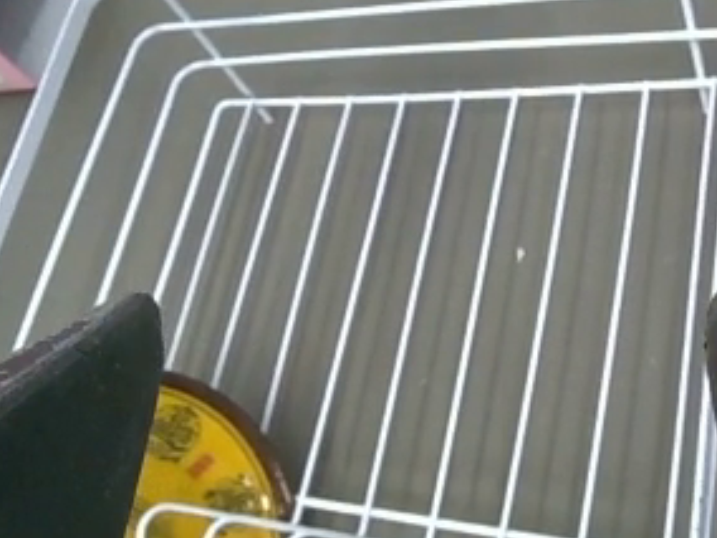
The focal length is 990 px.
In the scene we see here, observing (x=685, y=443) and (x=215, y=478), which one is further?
(x=215, y=478)

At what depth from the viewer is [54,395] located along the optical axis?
11.3cm

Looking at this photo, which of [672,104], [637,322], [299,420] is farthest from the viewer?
[299,420]

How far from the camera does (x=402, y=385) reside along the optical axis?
1.455 ft

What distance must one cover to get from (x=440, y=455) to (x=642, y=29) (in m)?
0.217

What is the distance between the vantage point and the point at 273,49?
21.93 inches

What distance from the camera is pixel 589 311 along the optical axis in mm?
414

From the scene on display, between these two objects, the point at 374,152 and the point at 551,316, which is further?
the point at 374,152

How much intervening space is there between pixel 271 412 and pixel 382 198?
11.4cm

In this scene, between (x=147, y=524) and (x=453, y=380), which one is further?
(x=453, y=380)

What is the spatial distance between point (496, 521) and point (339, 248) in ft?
0.503

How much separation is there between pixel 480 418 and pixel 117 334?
0.304 metres

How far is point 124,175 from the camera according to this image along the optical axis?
57.4 cm

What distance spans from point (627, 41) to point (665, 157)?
5.9 centimetres

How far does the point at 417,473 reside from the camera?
0.425 m

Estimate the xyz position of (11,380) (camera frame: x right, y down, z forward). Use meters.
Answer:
(-0.037, 0.012, 0.110)

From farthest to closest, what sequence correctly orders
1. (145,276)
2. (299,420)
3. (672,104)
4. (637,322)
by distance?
(145,276) → (299,420) → (672,104) → (637,322)

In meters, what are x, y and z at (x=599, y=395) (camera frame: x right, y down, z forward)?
(0.098, 0.051, 0.399)

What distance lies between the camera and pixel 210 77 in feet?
1.881

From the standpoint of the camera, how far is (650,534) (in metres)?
0.372

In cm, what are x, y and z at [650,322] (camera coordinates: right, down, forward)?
(11.9, 2.2, 39.9)

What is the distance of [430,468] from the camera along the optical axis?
423 millimetres

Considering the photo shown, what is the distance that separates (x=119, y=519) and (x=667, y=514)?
28.0cm
